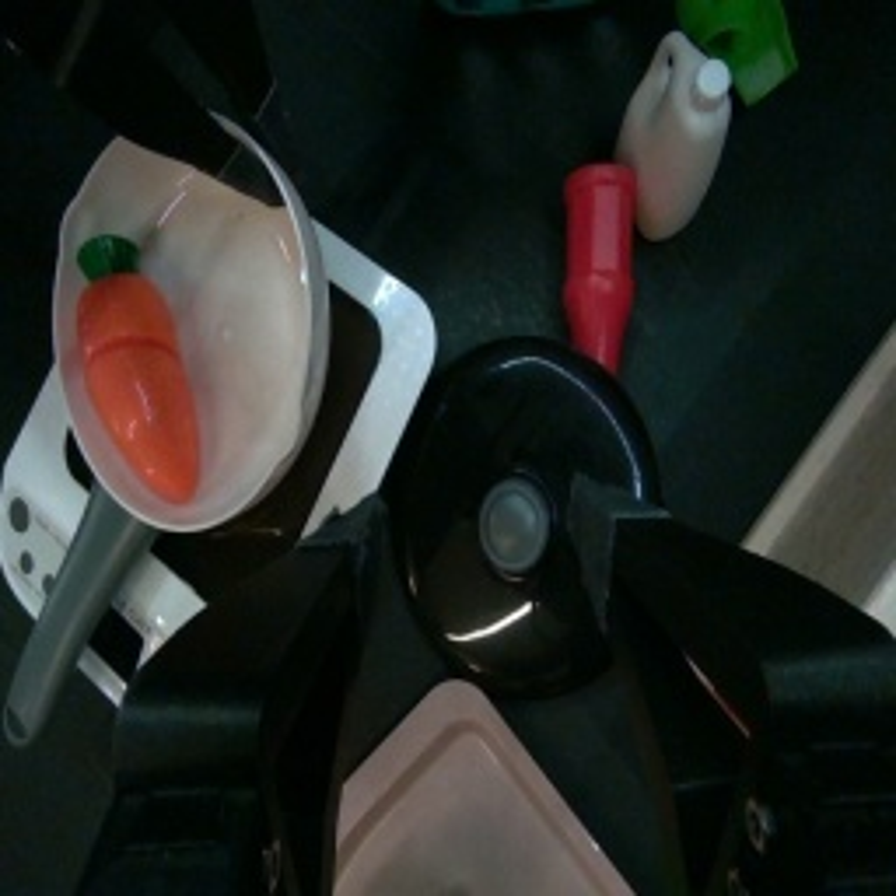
Q1. As a shutter curtain closes across the frame starting from the left, which is hidden last, the round black lid or the white bottle at pixel 684,145? Answer in JSON.
A1. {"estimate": "the white bottle"}

Q2. If a crop box centered on the round black lid were slid until it was centered on the white bottle at pixel 684,145, would it slide right or left? Answer in JSON.
A2. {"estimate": "right"}

